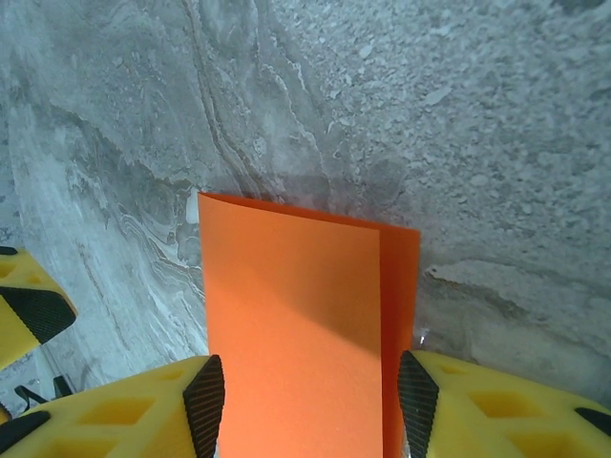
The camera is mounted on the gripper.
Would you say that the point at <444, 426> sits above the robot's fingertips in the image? no
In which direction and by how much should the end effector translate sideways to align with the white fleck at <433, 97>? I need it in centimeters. 2.7 to the right
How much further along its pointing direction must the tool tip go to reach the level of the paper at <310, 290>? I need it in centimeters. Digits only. 1.9
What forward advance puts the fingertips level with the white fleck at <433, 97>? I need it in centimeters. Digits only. 1.6
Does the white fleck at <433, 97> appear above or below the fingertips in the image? above
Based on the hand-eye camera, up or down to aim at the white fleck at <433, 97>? up
